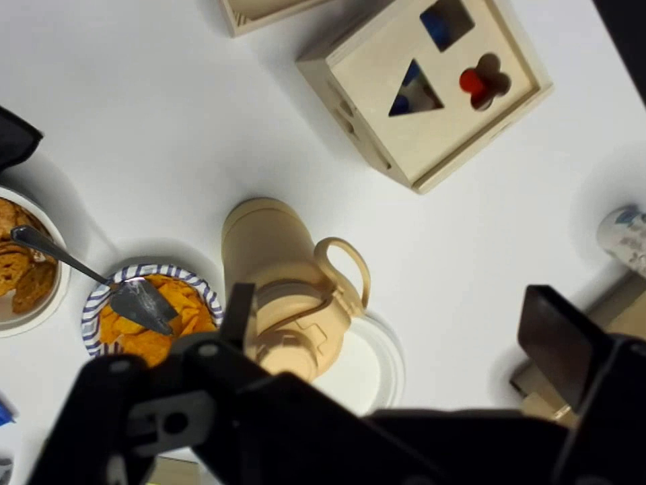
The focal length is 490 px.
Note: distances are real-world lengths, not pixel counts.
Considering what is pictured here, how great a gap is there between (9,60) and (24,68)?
1.4cm

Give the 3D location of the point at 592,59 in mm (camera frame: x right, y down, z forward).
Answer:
(299, -204, 571)

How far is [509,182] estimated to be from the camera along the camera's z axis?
59.8cm

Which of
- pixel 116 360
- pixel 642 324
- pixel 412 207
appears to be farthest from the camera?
pixel 642 324

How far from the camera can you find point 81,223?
19.96 inches

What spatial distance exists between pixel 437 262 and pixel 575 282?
0.648 feet

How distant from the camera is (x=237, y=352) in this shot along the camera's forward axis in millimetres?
114

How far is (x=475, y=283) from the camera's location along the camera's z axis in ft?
2.08

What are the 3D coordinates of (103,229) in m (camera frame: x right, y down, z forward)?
(-0.235, -0.014, 0.514)

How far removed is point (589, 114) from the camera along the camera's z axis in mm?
591

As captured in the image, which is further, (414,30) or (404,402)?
(404,402)

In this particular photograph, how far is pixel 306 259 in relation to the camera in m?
0.38

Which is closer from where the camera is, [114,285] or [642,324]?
[114,285]

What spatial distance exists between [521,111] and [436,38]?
0.09 m

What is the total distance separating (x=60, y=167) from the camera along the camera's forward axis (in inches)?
19.09

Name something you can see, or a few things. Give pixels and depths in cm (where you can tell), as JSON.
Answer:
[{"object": "loop handle", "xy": [365, 273]}, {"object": "white plate", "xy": [363, 373], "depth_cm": 64.6}, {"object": "paper cup", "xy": [642, 249], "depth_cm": 58.0}]

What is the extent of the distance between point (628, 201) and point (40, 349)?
729mm

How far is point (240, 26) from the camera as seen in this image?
43.5 centimetres
